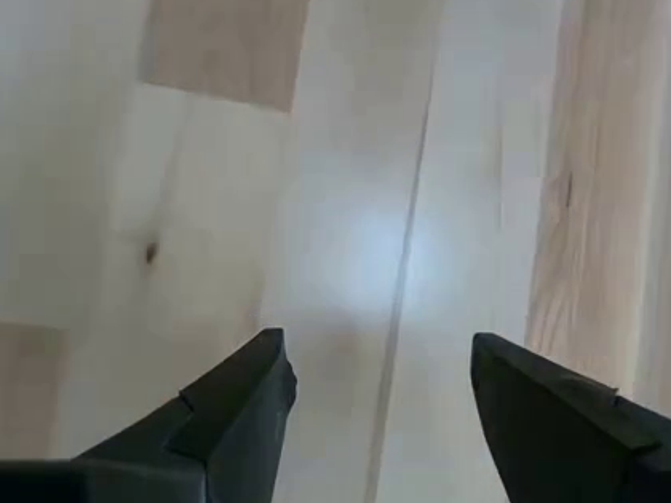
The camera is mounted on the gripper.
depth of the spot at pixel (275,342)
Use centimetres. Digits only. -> 9.8
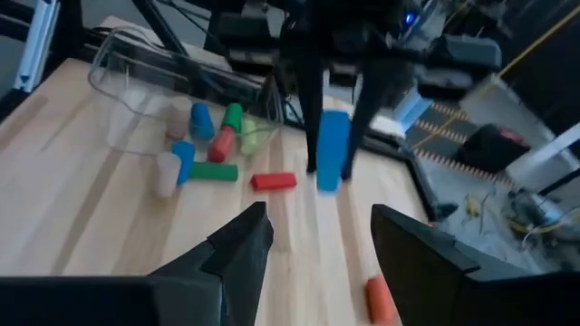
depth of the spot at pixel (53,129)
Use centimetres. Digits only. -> 39.4
